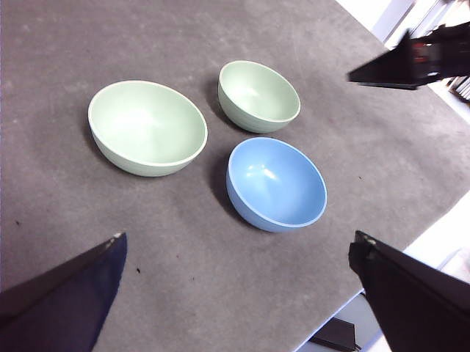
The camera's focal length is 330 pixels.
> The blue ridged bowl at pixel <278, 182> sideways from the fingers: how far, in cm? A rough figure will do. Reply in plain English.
From here, 5 cm to the right.
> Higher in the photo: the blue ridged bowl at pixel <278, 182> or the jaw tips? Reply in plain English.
In the photo, the blue ridged bowl at pixel <278, 182> appears higher than the jaw tips.
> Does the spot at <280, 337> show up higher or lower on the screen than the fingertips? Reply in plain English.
In the image, the spot at <280, 337> appears lower than the fingertips.
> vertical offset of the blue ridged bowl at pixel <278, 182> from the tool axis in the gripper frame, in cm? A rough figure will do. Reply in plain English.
The gripper should go 10 cm down.
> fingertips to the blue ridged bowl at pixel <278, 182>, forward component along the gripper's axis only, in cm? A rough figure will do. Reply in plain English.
Still 33 cm.
